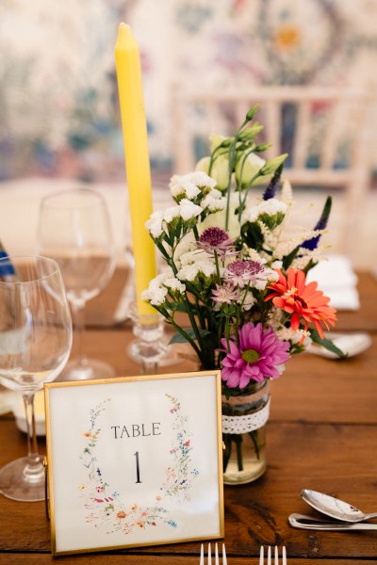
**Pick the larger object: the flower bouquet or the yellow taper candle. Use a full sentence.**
Size-wise, of the flower bouquet and the yellow taper candle, the bigger one is the flower bouquet.

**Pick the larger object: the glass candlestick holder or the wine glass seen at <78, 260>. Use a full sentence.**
Size-wise, of the glass candlestick holder and the wine glass seen at <78, 260>, the bigger one is the wine glass.

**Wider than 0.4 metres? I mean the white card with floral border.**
No.

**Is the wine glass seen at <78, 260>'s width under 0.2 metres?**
Yes.

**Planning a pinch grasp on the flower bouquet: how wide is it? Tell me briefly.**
Measured across, the flower bouquet comes to 0.149 metres.

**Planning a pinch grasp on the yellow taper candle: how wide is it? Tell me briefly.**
Edge to edge, the yellow taper candle spans 0.018 metres.

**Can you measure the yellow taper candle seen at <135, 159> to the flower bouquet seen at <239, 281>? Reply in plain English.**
Straight-line distance, the yellow taper candle seen at <135, 159> to the flower bouquet seen at <239, 281>: 0.180 metres.

